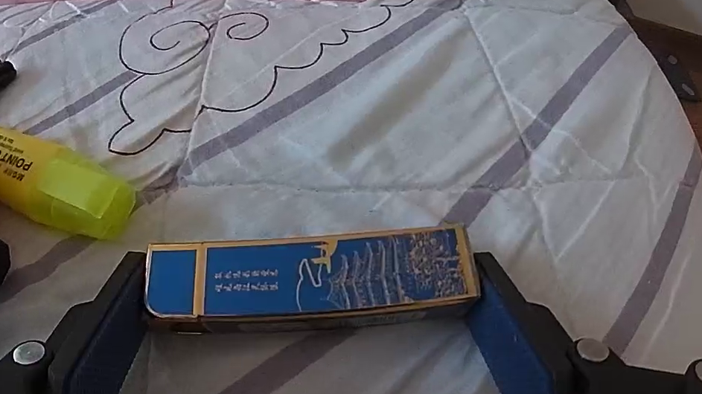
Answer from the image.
**Which would the camera see as farther away: the yellow highlighter or the blue carton?
A) the blue carton
B) the yellow highlighter**
B

**Please work out how wide the blue carton is.**
2.1cm

